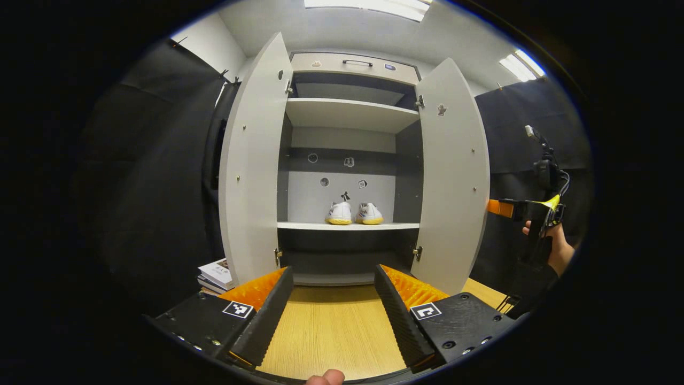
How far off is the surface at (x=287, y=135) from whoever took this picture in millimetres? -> 599
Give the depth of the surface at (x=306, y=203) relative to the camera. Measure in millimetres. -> 736
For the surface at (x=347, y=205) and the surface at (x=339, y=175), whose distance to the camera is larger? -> surface at (x=339, y=175)
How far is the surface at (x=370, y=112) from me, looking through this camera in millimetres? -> 522
